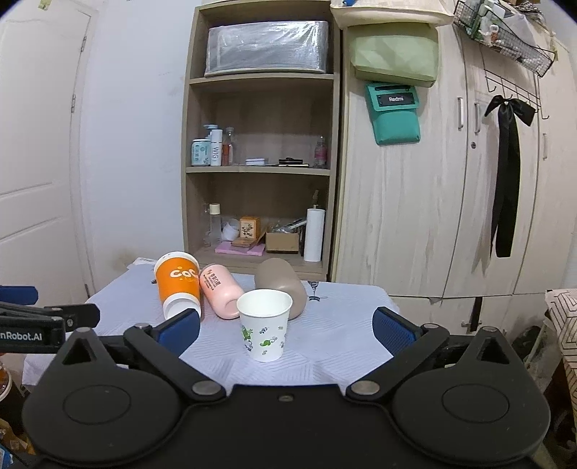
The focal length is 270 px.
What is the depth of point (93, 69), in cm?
98.8
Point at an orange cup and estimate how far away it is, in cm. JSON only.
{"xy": [177, 271], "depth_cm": 43.0}
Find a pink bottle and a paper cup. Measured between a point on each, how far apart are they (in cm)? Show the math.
Pink bottle: at (221, 289), depth ≈ 41.3 cm
Paper cup: at (263, 333), depth ≈ 31.7 cm
Difference across the image ≈ 8.4 cm
Depth difference = 41.3 - 31.7 = 9.6 cm
Distance = √(difference across the image² + depth difference²) = √(8.4² + 9.6²) = 12.8 cm
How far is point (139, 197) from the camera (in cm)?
122.4
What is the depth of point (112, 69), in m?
1.00
